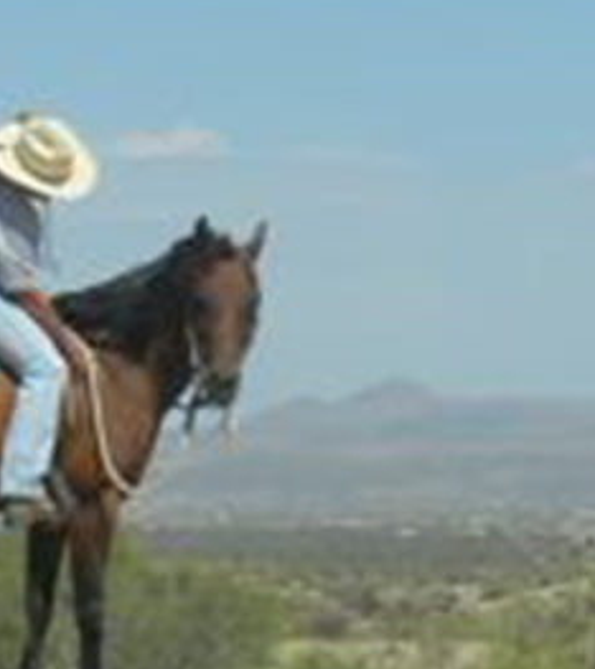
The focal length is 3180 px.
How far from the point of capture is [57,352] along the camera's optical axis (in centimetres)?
1485

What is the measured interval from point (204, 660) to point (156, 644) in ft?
1.32

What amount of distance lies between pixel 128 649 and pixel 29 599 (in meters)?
8.70

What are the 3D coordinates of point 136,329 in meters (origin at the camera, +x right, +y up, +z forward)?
(-0.79, 0.03, 15.52)

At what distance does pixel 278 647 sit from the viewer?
27.2m

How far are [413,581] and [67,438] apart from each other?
5659 centimetres

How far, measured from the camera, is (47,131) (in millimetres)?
15032

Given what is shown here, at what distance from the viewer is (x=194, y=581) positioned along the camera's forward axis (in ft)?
82.4

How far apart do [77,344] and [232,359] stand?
31.1 inches

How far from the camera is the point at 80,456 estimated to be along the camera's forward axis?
15.1 m

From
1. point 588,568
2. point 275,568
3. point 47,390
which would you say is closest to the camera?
point 47,390

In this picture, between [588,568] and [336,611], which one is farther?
[336,611]

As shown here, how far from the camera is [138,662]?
2406 cm

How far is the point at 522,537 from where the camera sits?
22.1 metres

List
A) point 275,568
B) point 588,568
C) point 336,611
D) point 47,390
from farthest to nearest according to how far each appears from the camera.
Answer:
point 275,568 > point 336,611 > point 588,568 > point 47,390

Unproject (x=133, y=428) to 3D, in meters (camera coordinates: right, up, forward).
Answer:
(-0.79, -0.45, 15.30)

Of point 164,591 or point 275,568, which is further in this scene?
point 275,568

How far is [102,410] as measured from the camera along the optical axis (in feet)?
49.7

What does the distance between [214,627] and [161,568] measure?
814 mm

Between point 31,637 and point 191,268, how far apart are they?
1.95 metres

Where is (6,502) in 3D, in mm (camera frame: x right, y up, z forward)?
(-1351, -778, 14702)

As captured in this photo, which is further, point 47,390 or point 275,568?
point 275,568

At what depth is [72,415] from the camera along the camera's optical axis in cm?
1499
